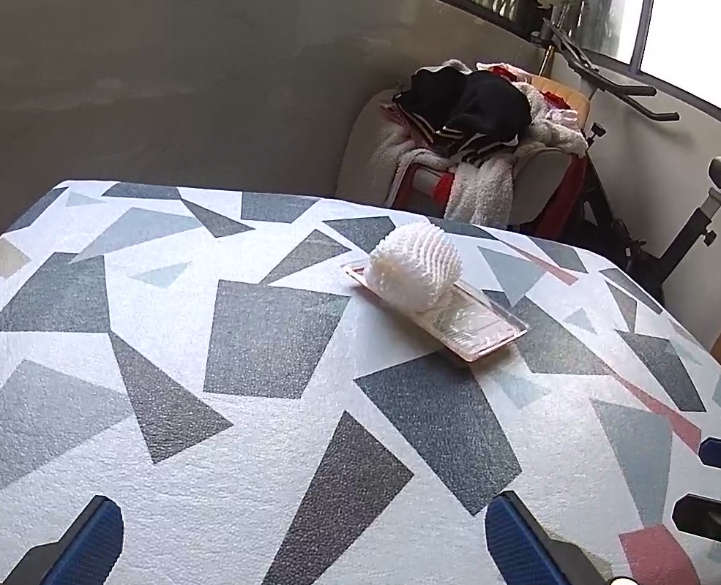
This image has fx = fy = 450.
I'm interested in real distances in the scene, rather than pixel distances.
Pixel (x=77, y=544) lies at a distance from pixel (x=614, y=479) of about 33.9 centimetres.
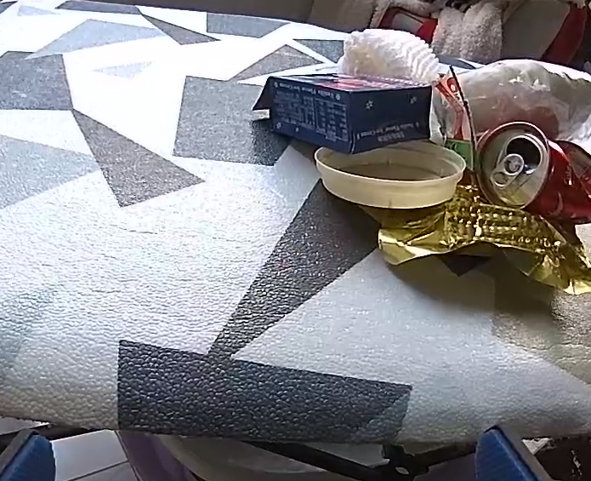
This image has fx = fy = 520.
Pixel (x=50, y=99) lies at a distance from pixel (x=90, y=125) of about 5.7 centimetres.
